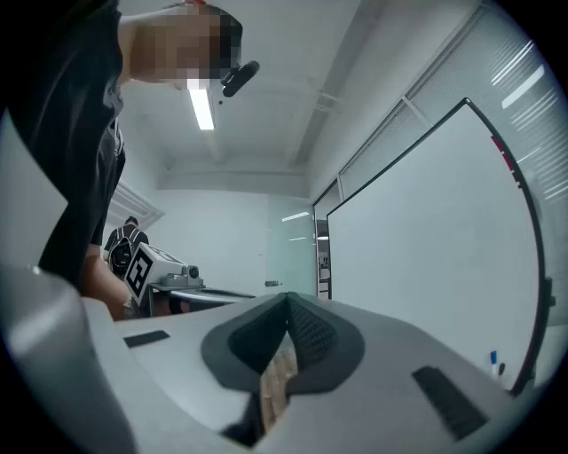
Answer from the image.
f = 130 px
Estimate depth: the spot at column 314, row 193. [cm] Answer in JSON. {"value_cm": 243.9}
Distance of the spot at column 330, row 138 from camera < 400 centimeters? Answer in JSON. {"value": true}
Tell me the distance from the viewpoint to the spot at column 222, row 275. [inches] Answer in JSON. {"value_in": 78.8}
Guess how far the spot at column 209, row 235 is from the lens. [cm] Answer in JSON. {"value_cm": 210.9}
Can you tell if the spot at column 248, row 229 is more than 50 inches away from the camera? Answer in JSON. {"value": true}
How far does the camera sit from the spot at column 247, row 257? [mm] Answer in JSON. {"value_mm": 2146}
